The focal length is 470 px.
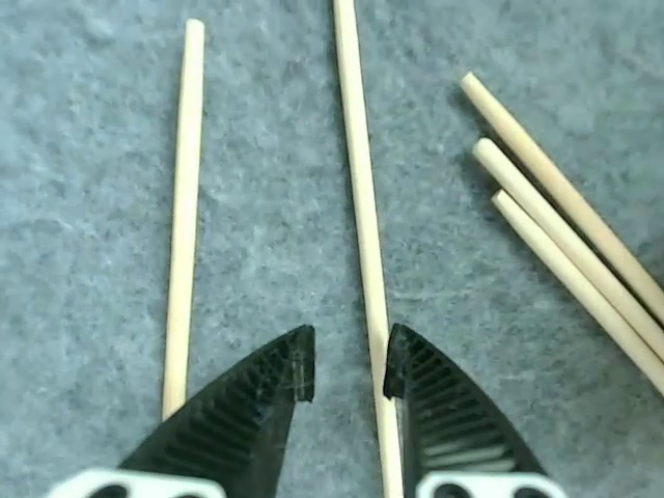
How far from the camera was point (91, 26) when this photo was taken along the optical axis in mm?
122

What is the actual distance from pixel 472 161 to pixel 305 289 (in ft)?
0.19

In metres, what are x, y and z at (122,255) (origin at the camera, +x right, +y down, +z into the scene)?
(-0.061, 0.002, 0.131)

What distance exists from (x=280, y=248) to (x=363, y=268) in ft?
0.08

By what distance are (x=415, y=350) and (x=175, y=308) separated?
66 mm

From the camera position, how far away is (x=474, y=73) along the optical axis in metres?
0.13

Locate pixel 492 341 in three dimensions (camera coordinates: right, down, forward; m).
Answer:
(0.044, 0.027, 0.138)

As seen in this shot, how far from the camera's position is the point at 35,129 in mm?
125

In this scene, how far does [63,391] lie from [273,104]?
100 mm

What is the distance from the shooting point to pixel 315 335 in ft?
0.44

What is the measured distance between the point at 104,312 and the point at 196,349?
27 mm

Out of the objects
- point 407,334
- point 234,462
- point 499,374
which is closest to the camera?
point 234,462

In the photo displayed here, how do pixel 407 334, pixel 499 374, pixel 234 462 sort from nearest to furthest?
pixel 234 462
pixel 407 334
pixel 499 374

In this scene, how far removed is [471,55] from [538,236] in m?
0.05

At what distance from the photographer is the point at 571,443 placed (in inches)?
5.64

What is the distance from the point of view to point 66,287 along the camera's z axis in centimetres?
13.1

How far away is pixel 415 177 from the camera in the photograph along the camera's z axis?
5.14 inches

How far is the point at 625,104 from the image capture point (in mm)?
130

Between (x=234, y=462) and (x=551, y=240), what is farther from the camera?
(x=551, y=240)

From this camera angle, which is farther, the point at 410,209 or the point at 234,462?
the point at 410,209

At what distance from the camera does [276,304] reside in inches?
5.24

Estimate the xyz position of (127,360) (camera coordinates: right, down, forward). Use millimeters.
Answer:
(-61, 32, 133)
